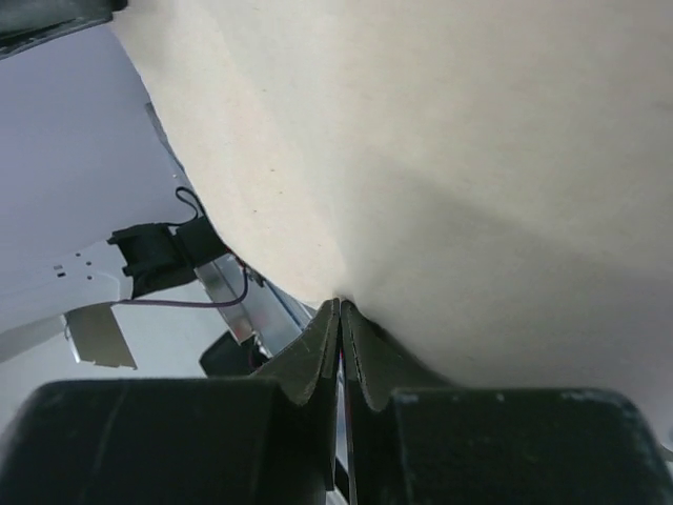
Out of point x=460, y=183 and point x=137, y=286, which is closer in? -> Point x=460, y=183.
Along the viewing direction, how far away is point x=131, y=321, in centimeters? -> Depth: 268.9 centimetres.
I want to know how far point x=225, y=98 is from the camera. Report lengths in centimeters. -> Maybe 15.8 centimetres.
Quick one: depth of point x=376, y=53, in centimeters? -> Approximately 9.8 centimetres.
